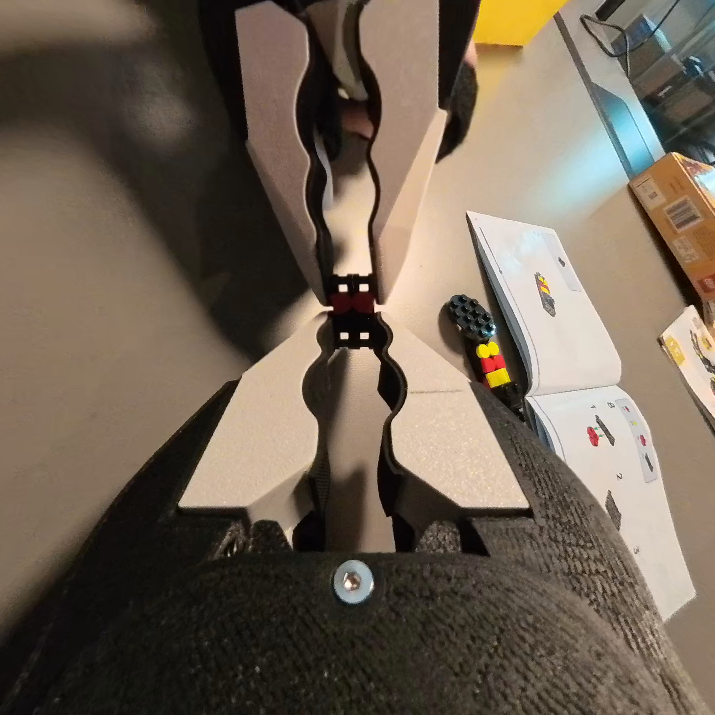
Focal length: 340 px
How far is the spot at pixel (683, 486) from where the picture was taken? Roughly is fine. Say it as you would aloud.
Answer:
two hundred fifty-five millimetres
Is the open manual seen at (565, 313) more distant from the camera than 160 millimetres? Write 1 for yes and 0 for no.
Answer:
1
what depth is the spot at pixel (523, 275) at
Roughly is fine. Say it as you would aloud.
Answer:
two hundred thirty-three millimetres
